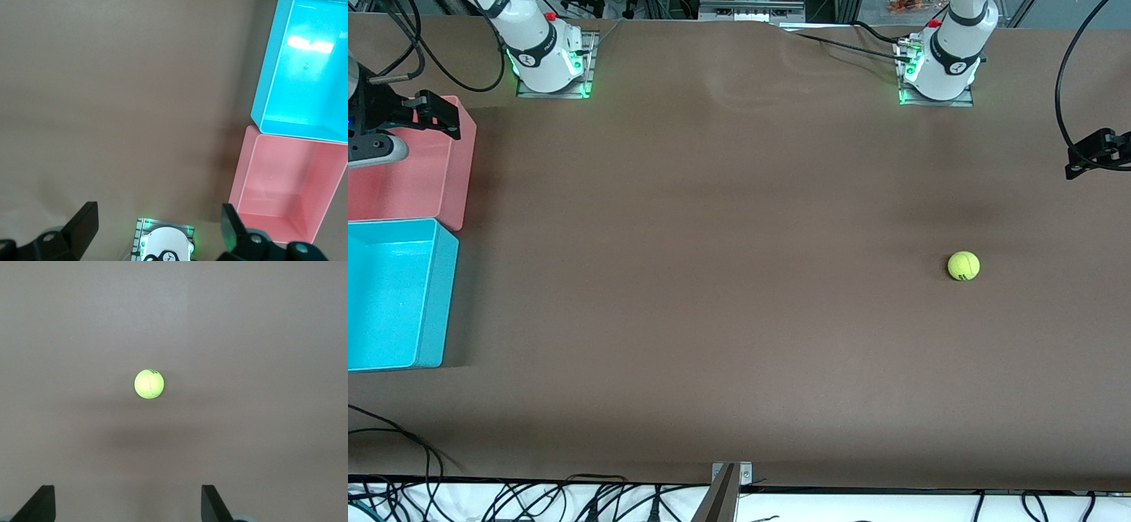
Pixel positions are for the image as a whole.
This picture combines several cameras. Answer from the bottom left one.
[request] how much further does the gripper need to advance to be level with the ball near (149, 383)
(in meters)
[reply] roughly 0.374 m
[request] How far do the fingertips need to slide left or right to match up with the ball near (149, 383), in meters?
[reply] right: 0.020 m
